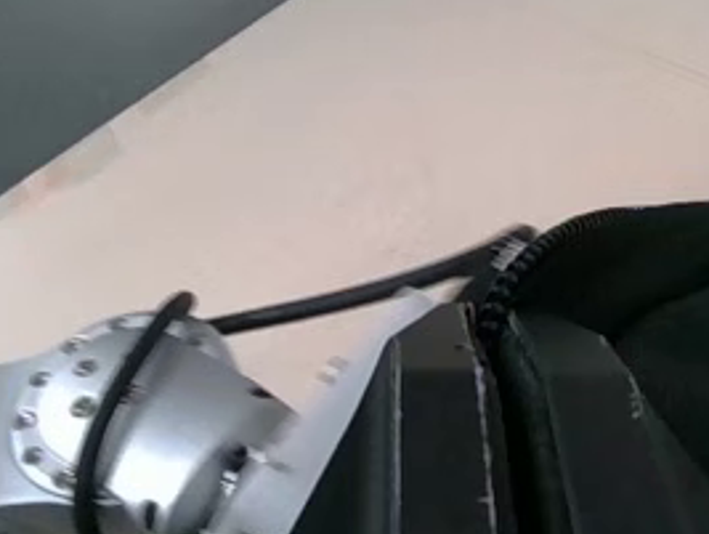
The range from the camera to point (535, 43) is 54.0 cm.
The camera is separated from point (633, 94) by 46.4 cm.
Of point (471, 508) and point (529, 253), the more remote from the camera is point (529, 253).
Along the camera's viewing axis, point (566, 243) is 10.7 cm out.
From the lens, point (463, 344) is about 8.2 cm away.
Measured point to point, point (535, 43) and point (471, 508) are 50.0 cm apart.
